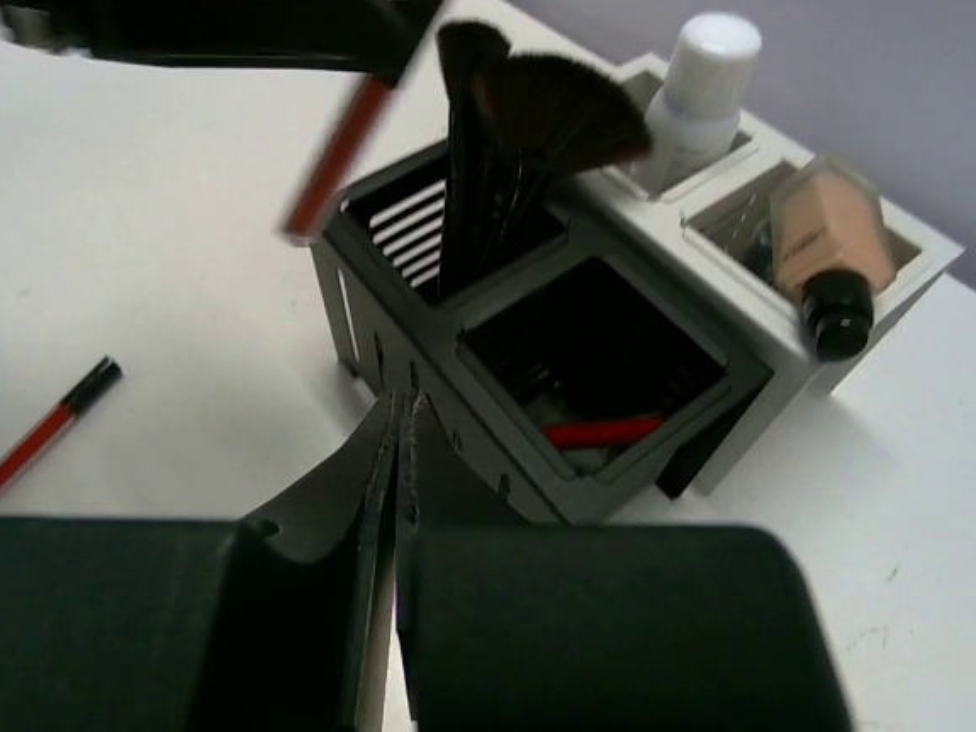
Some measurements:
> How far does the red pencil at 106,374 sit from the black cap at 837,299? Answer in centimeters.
Straight line: 38.6 cm.
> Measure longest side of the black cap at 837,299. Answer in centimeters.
3.5 cm or so.
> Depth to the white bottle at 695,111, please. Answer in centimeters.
Its depth is about 30.5 cm.
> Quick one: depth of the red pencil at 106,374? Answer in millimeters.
It's roughly 403 mm from the lens.
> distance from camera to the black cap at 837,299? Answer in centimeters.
Roughly 24.6 cm from the viewpoint.
